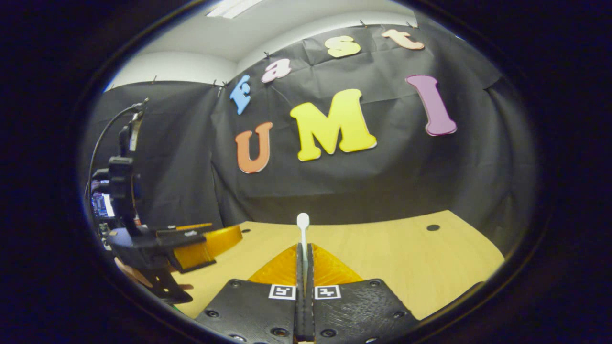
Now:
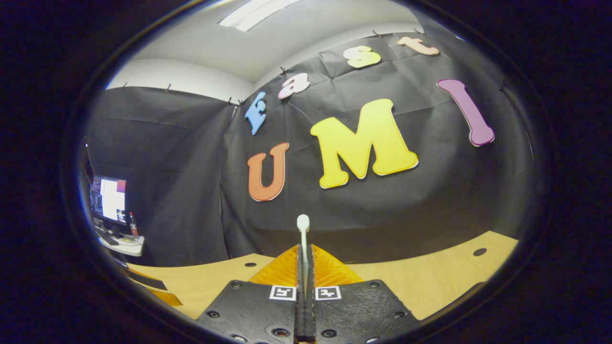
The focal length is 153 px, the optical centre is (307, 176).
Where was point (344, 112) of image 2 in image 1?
[319, 98]
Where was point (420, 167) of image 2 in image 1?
[378, 148]
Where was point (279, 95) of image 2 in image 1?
[262, 79]
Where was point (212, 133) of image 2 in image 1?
[199, 114]
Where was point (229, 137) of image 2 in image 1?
[216, 117]
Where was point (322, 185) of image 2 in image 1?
[300, 158]
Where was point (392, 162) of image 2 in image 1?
[355, 142]
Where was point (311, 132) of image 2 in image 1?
[291, 114]
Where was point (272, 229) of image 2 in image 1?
[261, 196]
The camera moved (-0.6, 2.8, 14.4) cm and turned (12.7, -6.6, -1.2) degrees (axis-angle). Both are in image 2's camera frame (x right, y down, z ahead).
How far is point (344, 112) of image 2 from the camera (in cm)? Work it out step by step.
Same point in image 1: (319, 98)
Lens distortion: too large to triangulate
Depth ≈ 56.4 cm
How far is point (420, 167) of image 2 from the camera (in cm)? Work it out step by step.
Same point in image 1: (378, 148)
Lens distortion: too large to triangulate
Depth ≈ 36.0 cm
